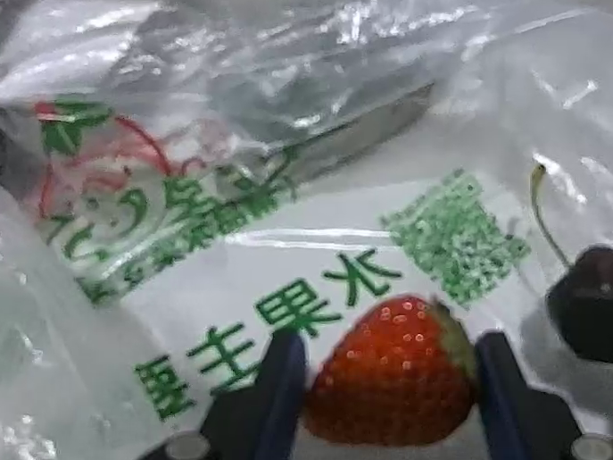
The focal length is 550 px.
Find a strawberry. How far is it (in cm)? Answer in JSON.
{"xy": [394, 385], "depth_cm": 10.1}
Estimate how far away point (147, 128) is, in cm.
15.7
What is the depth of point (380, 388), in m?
0.102
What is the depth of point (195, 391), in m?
0.150
